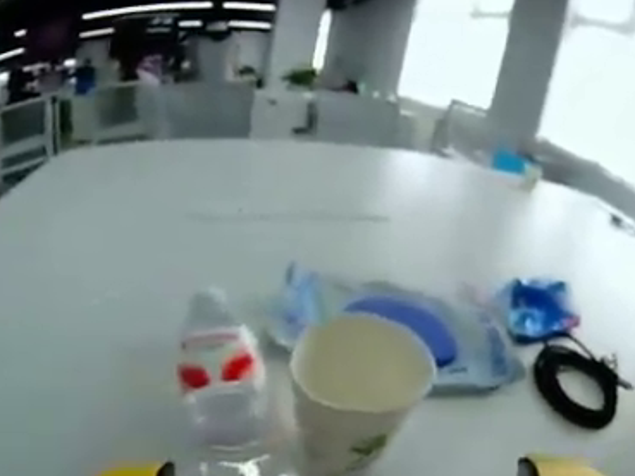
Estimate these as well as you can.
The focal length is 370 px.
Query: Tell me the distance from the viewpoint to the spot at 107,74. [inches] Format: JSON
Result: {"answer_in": 143.2}
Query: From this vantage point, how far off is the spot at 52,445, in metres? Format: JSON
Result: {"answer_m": 0.161}
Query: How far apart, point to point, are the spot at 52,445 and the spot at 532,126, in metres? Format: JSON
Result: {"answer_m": 3.112}
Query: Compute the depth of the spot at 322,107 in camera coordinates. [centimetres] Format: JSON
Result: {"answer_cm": 159.8}
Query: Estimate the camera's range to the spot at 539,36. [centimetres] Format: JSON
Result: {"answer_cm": 222.8}
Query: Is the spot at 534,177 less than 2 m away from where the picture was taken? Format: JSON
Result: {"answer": true}
